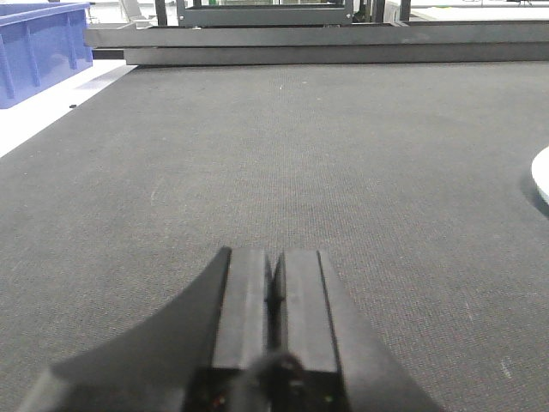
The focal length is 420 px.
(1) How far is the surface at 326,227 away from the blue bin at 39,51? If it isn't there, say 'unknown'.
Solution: About 91.3 centimeters.
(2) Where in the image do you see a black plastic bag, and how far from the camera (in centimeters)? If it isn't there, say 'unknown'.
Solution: unknown
